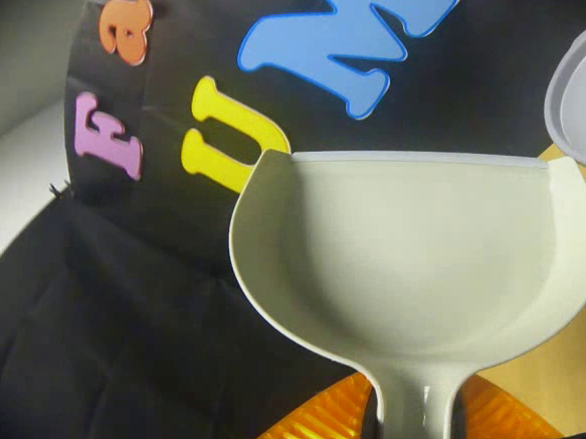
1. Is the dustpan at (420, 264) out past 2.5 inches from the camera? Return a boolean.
True
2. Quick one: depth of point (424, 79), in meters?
0.455 meters
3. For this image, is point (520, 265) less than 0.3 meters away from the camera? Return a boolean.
True
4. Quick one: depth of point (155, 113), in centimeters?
60.6 centimeters
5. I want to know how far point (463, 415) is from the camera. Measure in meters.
0.078 meters
